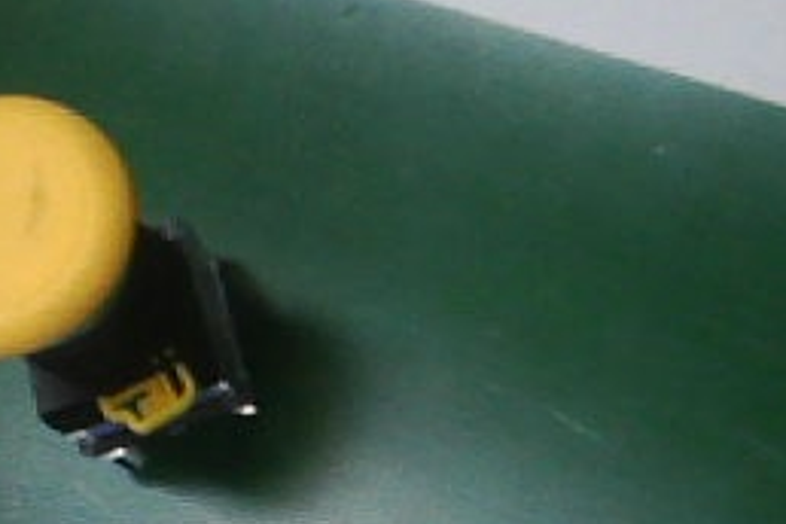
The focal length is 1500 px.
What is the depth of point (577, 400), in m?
0.263
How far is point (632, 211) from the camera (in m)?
0.269
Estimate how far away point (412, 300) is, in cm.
27.1
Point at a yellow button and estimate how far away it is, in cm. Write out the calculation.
Location: (4, 208)
Endpoints: (3, 95), (3, 357)
Size in the image = 357 − 95 = 262 px
Actual size ≈ 3.5 cm
Depth = focal length × actual size / size in the image = 1500 × 3.5 / 262 = 20.0 cm
